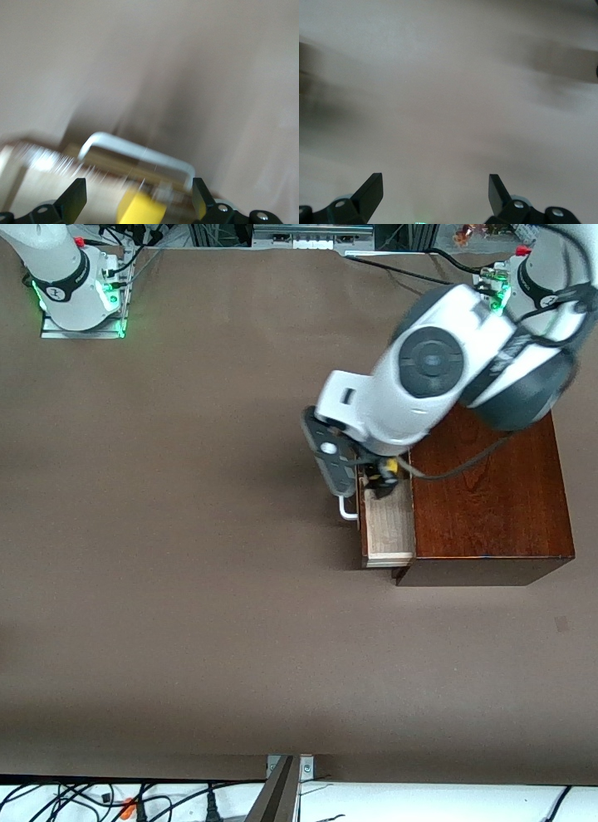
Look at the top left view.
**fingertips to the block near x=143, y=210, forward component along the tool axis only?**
66 millimeters.

